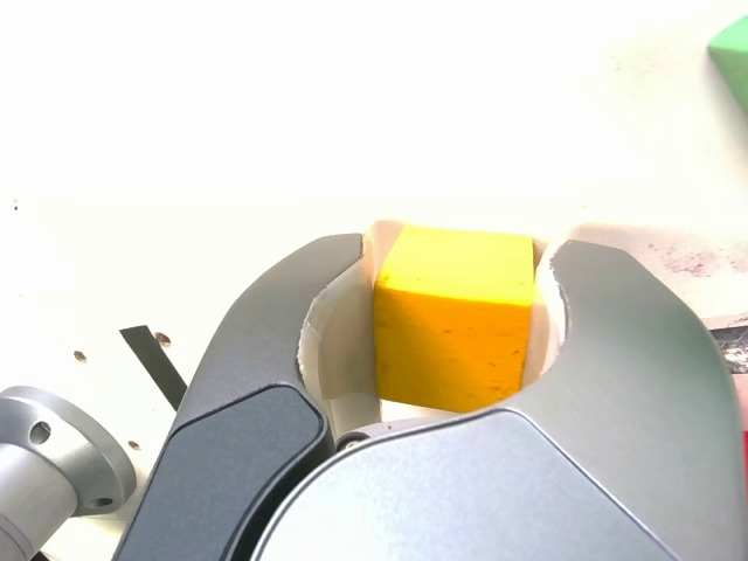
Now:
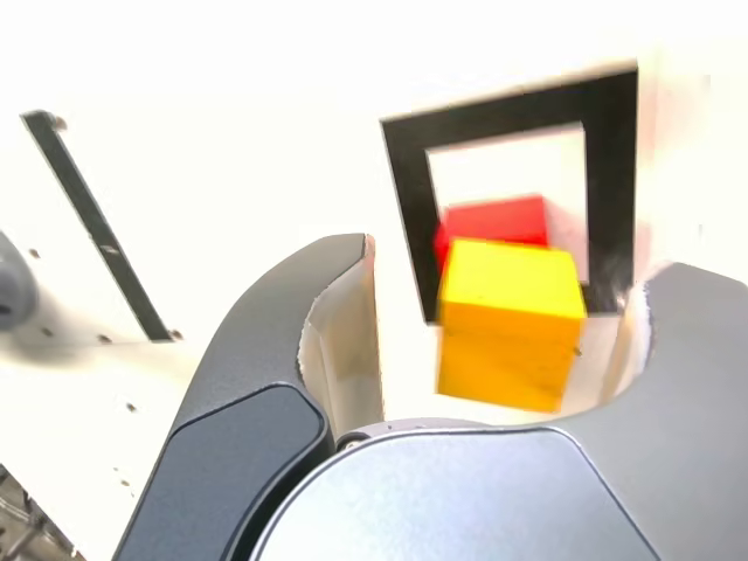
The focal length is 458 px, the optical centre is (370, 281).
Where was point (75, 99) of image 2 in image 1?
[178, 318]
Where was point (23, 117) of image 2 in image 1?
[123, 331]
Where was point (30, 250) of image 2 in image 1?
[129, 442]
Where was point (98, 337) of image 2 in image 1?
hidden
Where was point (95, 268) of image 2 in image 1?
hidden
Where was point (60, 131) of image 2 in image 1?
[161, 344]
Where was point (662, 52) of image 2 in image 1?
out of view
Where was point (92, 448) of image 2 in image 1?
out of view
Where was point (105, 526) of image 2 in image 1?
out of view
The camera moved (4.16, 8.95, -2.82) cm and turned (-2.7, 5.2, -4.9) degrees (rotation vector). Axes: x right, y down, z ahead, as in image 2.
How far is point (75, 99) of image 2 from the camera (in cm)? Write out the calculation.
In image 1: (178, 318)
Lens distortion: small
Corrected for the turn = (178, 318) rotated by (2.7, -5.2, 4.9) degrees = (126, 278)
Shift in y = 278 - 99 = 179 px
Pixels from centre = 278 - 281 = -3 px
Depth = (focal length * move down - pixels from centre * move ahead) / shift = (458 * 8.95 - (-3) * (-2.82)) / 179 = (4099.1 - 8.46) / 179 = 4090.64 / 179 = 22.9 cm
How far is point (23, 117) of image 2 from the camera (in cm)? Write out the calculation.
In image 1: (123, 331)
Lens distortion: small
Corrected for the turn = (123, 331) rotated by (2.7, -5.2, 4.9) degrees = (65, 287)
Shift in y = 287 - 117 = 170 px
Pixels from centre = 287 - 281 = 6 px
Depth = (focal length * move down - pixels from centre * move ahead) / shift = (458 * 8.95 - 6 * (-2.82)) / 170 = (4099.1 - (-16.92)) / 170 = 4116.02 / 170 = 24.2 cm
